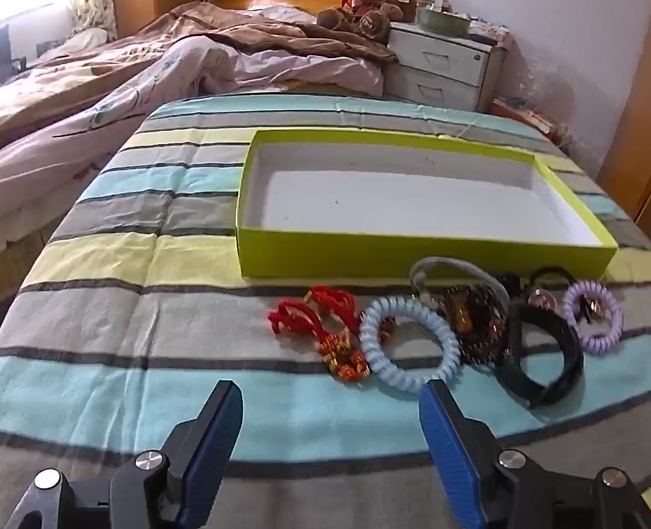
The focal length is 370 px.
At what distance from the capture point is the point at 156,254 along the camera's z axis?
0.721 feet

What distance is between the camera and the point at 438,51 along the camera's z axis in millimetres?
1159

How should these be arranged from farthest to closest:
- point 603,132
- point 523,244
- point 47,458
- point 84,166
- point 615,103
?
point 603,132 → point 615,103 → point 84,166 → point 523,244 → point 47,458

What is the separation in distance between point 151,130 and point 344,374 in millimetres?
375

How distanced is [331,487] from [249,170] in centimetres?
21.6

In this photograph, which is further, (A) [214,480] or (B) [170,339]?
(B) [170,339]

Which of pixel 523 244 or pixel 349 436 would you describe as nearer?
pixel 349 436

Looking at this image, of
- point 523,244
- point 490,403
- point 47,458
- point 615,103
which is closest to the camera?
point 47,458

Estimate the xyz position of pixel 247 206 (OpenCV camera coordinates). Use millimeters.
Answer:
(-53, -40, 247)

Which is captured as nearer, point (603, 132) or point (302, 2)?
point (603, 132)

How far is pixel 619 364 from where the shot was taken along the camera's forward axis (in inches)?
6.99

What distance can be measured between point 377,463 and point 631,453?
14.9 cm

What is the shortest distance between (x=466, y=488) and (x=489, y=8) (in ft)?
6.20

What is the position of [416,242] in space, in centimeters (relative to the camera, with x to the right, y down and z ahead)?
(5.1, -1.3, 20.2)

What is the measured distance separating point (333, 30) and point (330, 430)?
1560mm

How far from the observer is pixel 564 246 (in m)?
0.21

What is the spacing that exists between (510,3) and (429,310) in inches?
70.08

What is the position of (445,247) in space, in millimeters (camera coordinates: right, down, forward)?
(70, -10, 206)

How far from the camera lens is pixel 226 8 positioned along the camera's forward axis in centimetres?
193.0

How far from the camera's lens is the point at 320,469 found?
0.13 m

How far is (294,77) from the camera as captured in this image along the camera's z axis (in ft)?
3.29

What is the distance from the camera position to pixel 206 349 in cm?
17.3

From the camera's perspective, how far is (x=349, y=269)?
21.4cm
